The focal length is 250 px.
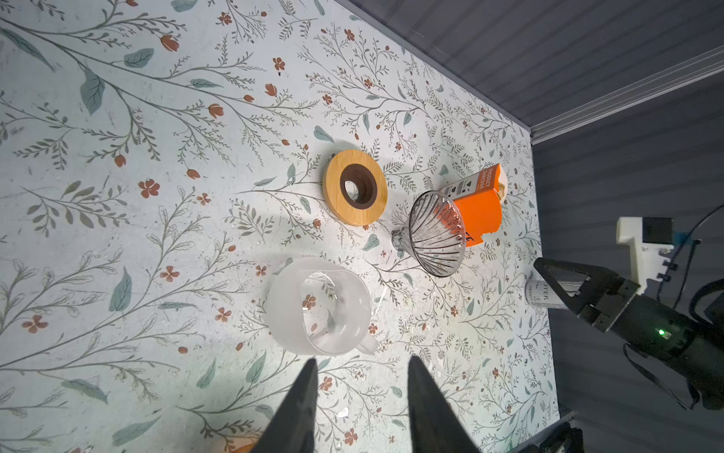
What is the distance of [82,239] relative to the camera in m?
0.216

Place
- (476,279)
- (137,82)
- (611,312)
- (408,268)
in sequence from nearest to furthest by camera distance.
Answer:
(137,82), (611,312), (408,268), (476,279)

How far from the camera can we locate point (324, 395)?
12.28 inches

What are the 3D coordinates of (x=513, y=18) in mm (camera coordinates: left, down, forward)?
(-281, -362, 472)

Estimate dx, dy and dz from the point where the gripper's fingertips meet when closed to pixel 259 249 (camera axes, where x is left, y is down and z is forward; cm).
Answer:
(11.7, -2.6, 19.9)

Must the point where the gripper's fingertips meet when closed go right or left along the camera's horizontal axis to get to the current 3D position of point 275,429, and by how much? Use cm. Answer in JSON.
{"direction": "left", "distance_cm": 2.1}

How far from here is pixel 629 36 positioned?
0.497 m

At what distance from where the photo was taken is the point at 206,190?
0.892ft

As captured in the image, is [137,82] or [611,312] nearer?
[137,82]

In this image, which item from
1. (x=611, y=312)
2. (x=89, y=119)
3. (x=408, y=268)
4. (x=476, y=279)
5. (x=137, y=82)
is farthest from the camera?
(x=476, y=279)

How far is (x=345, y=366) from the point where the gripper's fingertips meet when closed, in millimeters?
267

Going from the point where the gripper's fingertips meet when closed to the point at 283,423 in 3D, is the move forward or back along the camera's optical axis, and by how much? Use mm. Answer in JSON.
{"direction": "back", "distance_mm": 29}

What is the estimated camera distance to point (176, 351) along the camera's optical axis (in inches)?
9.45

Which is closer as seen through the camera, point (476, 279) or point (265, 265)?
point (265, 265)

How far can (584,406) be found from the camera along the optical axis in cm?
63.5

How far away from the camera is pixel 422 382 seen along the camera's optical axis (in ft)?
0.260

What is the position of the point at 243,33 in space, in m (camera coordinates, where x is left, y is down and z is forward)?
(0.148, -0.225, 0.316)

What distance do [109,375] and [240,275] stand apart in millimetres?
123

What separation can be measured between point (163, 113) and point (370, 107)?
27.8 cm

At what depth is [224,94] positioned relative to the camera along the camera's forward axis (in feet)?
0.967

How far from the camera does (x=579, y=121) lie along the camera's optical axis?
2.315ft

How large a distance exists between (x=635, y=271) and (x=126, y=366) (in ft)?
1.808

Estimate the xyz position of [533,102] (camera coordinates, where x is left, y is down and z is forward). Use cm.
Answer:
(-46.3, -31.4, 68.5)

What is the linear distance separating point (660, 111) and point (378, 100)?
683 millimetres

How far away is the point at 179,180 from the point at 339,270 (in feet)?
0.607
